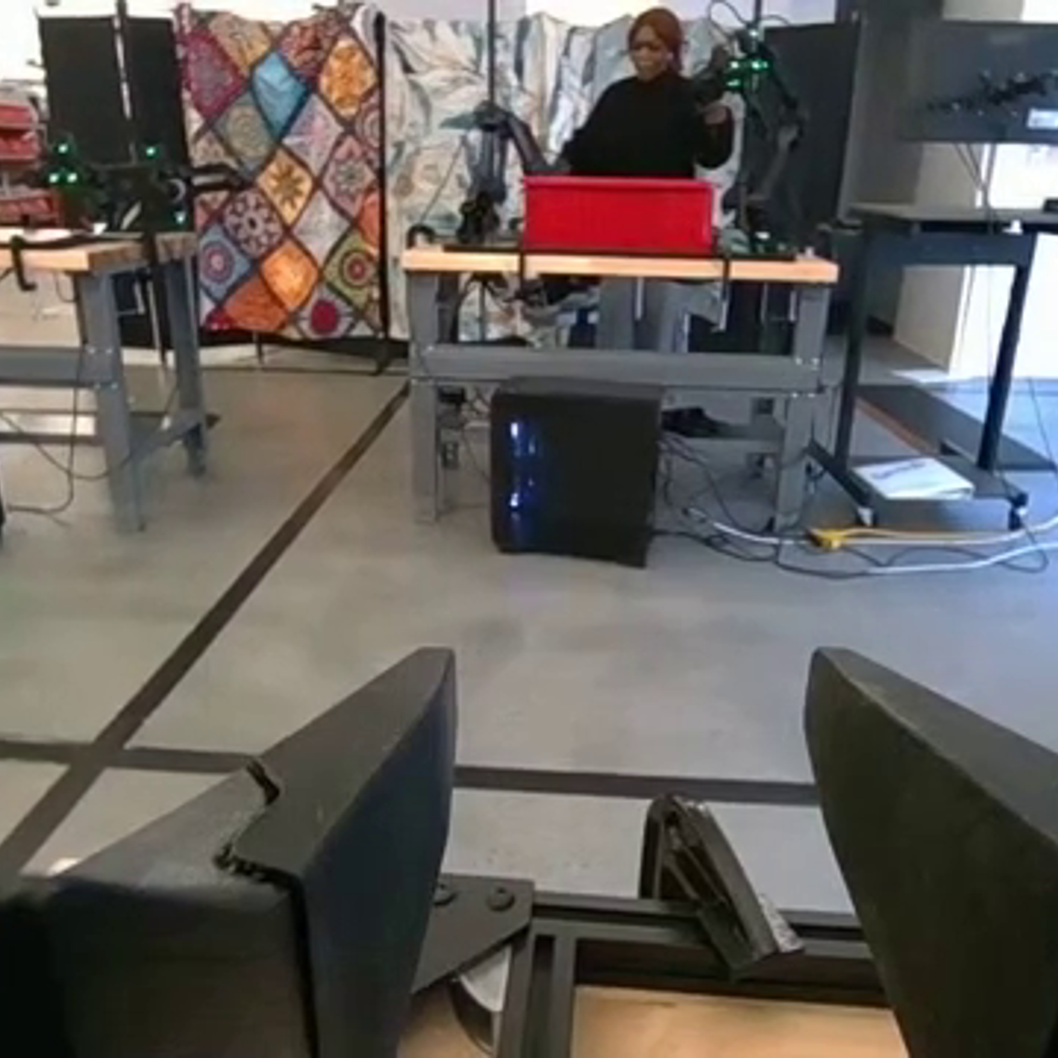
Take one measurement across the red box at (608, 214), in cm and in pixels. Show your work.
True size: about 52.4 cm
Opposite edges: (527, 213), (712, 217)
Size in pixels = sqrt((712 - 527)^2 + (217 - 213)^2) = 185 px
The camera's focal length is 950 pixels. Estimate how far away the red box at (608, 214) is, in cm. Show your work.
Distance = focal length * true size / size in pixels = 950 * 52.4 / 185 = 269.1 cm
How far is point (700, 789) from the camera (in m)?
1.765
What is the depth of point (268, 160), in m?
5.068
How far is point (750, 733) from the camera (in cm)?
196.0
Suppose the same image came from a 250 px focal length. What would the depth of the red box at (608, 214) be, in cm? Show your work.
Distance = focal length * true size / size in pixels = 250 * 52.4 / 185 = 70.8 cm
